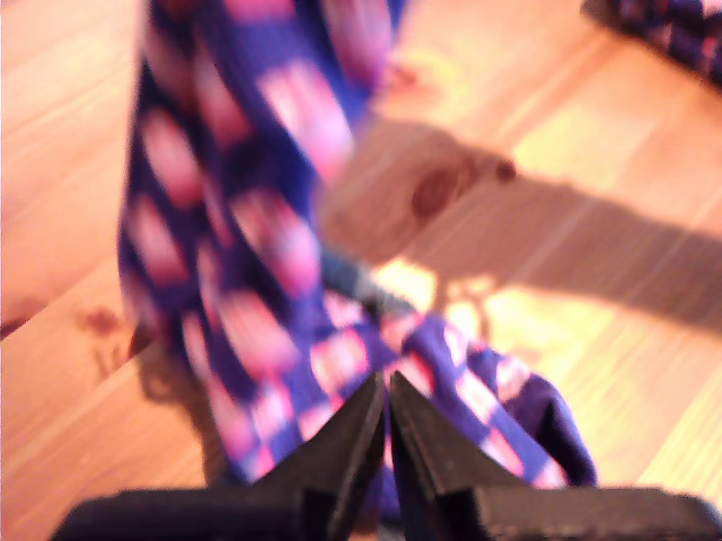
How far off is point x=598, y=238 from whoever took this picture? 26.1 cm
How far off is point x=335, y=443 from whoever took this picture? 9.3 cm
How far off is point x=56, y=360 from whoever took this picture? 22.4 cm
